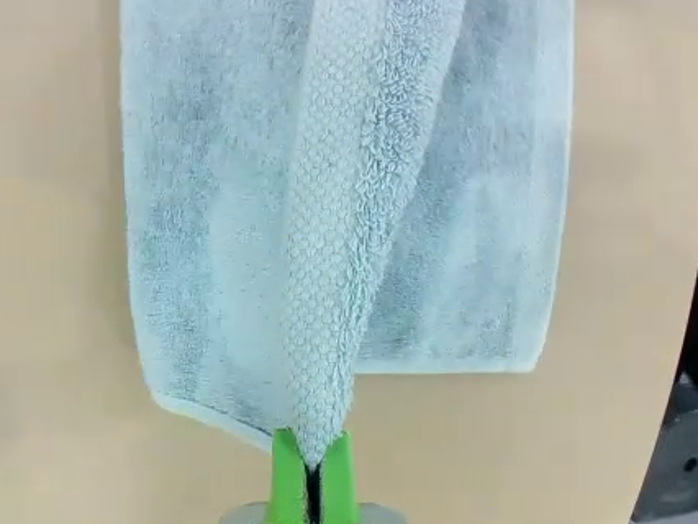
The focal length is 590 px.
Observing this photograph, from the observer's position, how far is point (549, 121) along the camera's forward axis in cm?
24.7

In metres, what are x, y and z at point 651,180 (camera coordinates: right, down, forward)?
(0.148, -0.042, 0.265)

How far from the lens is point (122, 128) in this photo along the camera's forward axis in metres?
0.216

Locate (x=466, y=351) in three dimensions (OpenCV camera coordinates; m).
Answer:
(0.056, 0.041, 0.275)

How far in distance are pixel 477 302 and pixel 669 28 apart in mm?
165

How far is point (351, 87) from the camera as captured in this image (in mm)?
129

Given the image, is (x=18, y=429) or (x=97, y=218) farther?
(x=18, y=429)

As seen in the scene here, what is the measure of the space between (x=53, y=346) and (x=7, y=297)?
0.031 meters

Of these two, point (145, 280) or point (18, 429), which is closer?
point (145, 280)

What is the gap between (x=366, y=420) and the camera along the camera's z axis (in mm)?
279

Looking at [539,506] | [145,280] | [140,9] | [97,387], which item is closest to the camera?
[140,9]

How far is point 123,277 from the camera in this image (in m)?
0.239

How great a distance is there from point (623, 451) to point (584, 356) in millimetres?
80

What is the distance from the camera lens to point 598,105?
0.249m

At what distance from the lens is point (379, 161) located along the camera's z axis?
0.133 meters

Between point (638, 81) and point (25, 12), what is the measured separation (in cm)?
26.7

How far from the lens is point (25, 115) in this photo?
21.2cm

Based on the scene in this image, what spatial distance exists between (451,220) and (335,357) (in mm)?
134

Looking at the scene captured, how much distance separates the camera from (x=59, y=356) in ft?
0.804

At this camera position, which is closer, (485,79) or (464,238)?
(485,79)

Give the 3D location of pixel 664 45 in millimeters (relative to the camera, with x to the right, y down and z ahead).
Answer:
(152, -106, 245)

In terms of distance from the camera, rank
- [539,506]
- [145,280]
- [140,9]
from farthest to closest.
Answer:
[539,506] > [145,280] > [140,9]
